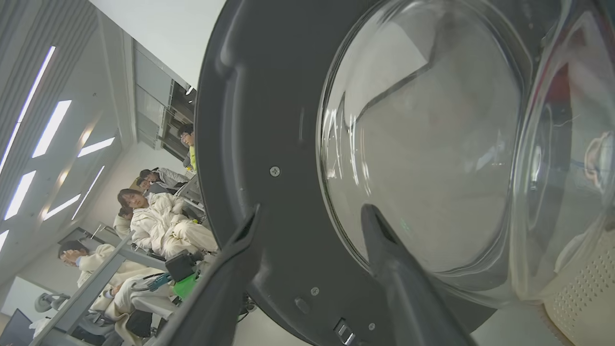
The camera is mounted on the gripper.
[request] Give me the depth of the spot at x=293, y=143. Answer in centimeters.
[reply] 16.4 cm
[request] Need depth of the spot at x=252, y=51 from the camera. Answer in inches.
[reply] 5.7 in
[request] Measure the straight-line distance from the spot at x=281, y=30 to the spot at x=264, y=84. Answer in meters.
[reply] 0.035 m
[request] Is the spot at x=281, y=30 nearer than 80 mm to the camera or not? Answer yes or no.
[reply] no
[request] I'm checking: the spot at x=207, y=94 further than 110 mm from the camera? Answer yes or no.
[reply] yes
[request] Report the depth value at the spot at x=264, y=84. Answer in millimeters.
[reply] 152 mm
